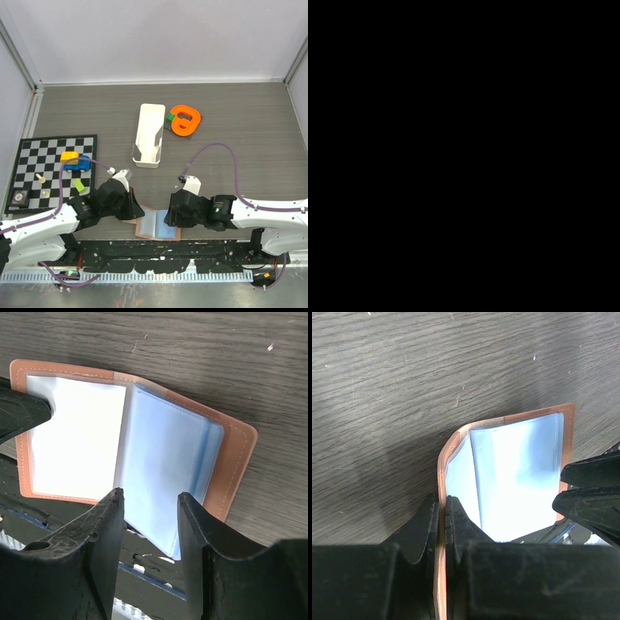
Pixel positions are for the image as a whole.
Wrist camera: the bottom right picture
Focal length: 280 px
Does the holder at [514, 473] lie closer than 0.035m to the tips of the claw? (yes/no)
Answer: no
